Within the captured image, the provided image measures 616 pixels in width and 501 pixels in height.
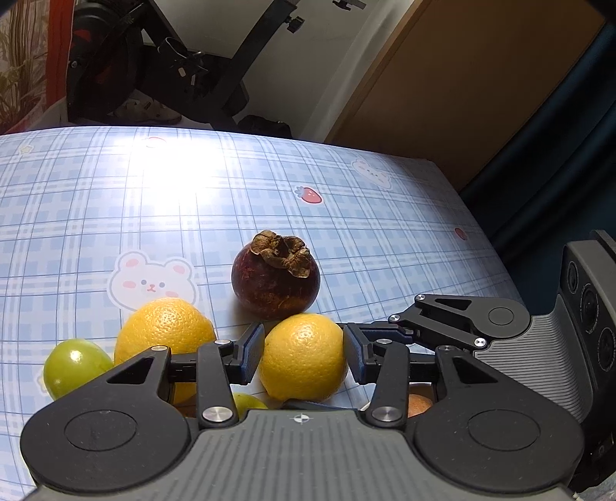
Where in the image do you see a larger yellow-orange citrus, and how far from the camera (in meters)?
(166, 328), 0.126 meters

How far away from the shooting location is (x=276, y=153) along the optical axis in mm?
328

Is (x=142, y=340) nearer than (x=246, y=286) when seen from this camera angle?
Yes

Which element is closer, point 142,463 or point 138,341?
point 142,463

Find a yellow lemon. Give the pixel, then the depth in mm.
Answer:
(304, 357), 146 mm

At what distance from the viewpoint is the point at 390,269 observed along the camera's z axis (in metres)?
0.30

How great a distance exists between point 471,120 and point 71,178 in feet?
2.08

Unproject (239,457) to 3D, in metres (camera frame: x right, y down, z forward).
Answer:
(-0.013, 0.039, 0.045)

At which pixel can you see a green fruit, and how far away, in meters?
(73, 366), 0.098 meters

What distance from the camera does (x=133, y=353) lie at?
11.3 cm

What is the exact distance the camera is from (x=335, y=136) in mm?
531

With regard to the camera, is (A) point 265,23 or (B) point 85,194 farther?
(A) point 265,23

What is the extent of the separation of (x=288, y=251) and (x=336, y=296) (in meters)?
0.09

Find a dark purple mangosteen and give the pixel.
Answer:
[275, 285]

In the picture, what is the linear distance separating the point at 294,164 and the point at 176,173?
0.14 meters

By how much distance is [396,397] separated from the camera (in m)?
0.07

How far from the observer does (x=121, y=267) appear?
179 millimetres

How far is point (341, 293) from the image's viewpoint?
252mm

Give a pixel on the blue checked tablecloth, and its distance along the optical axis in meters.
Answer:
(347, 216), 0.315 meters

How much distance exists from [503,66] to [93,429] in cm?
64.4

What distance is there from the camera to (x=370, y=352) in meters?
0.10

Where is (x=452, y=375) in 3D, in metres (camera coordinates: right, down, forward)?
(0.045, 0.035, 0.073)
